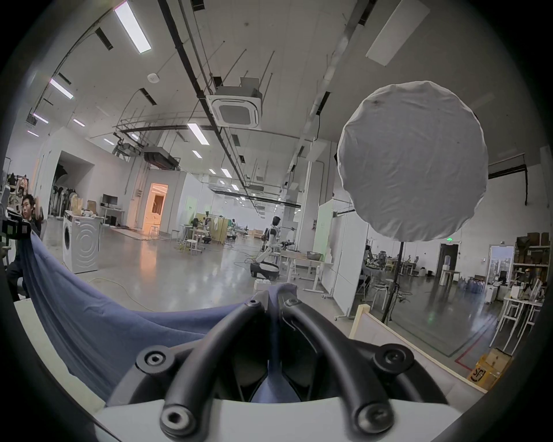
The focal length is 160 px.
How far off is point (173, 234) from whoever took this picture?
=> Roughly 5.80 metres from the viewpoint.
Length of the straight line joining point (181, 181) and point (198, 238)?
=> About 2.60 metres, straight-line.
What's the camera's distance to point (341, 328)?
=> It's roughly 1.86 metres from the lens.
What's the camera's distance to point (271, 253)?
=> Estimated at 3.88 metres.
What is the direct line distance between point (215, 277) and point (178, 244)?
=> 3.10 metres or so.
